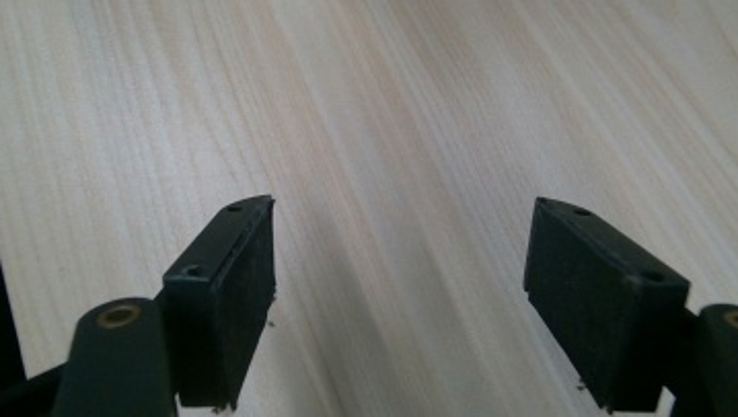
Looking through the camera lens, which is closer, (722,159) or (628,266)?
(628,266)

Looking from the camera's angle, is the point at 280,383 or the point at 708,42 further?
the point at 708,42

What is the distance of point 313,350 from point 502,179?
0.08 metres

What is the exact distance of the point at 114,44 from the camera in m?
0.15

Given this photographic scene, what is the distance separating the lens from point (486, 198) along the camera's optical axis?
146 millimetres

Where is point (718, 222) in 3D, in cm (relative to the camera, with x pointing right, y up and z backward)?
(11.4, -0.5, -14.8)

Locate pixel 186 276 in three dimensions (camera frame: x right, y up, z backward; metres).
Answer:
(-0.027, -0.010, -0.067)

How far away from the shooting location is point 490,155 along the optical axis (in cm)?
14.9

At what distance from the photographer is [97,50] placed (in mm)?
150

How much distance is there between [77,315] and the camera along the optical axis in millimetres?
131

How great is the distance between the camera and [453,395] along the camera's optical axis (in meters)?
0.13

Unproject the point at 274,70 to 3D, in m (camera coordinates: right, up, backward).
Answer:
(-0.033, 0.048, -0.152)

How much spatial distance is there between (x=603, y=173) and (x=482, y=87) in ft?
0.16

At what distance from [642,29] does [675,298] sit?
0.444 ft

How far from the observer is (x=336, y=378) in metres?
0.13

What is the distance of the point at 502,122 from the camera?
15.2cm

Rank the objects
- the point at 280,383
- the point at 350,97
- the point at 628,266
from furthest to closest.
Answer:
the point at 350,97
the point at 280,383
the point at 628,266

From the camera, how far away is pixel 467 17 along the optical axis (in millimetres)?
160

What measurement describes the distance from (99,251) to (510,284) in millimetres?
127

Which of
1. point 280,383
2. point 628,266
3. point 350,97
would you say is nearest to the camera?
point 628,266

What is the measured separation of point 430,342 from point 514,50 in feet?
0.34

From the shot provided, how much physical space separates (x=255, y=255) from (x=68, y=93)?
11.0cm
